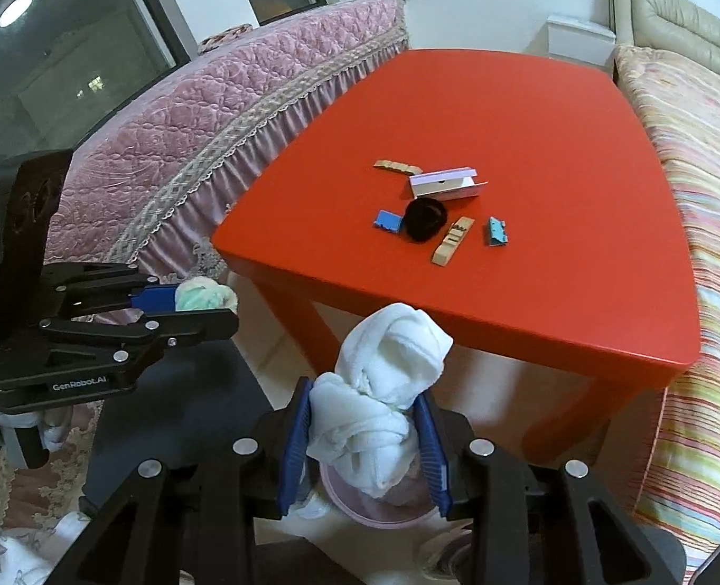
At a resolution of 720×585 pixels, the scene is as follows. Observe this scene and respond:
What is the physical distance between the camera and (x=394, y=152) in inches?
14.40

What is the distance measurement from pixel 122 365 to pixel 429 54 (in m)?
0.835

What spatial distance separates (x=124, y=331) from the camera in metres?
0.120

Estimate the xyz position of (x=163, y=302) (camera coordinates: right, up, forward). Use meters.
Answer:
(-0.116, -0.005, 0.167)

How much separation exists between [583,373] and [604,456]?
37.1 cm

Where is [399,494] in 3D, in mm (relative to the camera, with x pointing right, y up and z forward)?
(73, -370, 511)

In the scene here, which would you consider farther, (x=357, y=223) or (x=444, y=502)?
(x=357, y=223)

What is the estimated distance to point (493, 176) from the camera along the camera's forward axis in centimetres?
30.2

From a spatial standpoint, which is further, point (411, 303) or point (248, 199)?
point (248, 199)

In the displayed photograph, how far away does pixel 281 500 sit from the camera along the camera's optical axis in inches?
2.43

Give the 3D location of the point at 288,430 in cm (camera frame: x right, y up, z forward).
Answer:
(-2.0, -3.8, 8.3)

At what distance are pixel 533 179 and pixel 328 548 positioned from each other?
28.10 inches

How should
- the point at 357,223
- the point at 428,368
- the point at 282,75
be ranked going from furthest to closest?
the point at 282,75 > the point at 357,223 > the point at 428,368

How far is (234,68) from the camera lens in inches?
15.65

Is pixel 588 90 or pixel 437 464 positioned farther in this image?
pixel 588 90

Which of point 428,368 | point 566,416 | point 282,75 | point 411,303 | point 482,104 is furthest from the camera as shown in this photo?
point 282,75

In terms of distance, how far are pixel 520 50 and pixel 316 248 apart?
2049 mm

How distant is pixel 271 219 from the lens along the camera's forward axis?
0.345 metres

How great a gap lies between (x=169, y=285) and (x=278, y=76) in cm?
48.9

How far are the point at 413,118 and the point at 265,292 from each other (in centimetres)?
32.1

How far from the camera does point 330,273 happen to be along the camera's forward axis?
0.277 m

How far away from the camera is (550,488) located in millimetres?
61

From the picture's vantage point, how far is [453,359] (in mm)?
684
